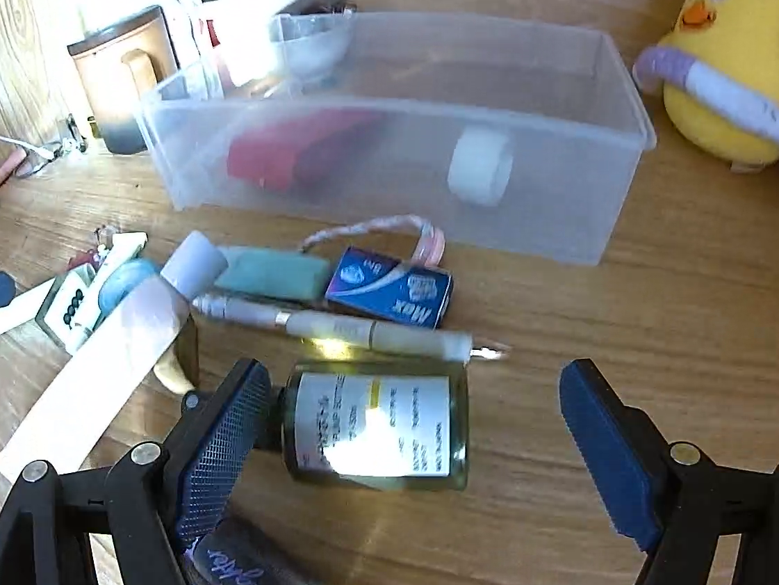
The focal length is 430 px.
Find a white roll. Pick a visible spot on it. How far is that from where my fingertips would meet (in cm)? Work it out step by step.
Where the fingertips would meet: at (414, 372), depth ≈ 12.9 cm
White roll: at (480, 164), depth ≈ 17.1 cm
Forward = object depth - fingertip depth = 17.1 - 12.9 = 4.2 cm
Right of the fingertips ≈ 2.7 cm
Down from the fingertips ≈ -7.3 cm
Total distance = sqrt(forward^2 + right^2 + down^2) = sqrt(4.2^2 + 2.7^2 + (-7.3)^2) = 8.8 cm
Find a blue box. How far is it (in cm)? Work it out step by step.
Location: (392, 286)
Edge pixels: (332, 274), (448, 304)
Size in the image = sqrt((448 - 332)^2 + (304 - 274)^2) = 120 px
True size ≈ 5.1 cm
Distance = focal length * true size / size in the image = 430 * 5.1 / 120 = 18.3 cm
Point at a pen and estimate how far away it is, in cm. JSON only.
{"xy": [350, 328], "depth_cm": 16.4}
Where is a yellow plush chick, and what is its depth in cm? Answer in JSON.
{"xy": [753, 49], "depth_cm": 17.6}
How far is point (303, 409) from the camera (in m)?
0.11
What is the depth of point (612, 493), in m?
0.07
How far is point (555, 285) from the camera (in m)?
0.19
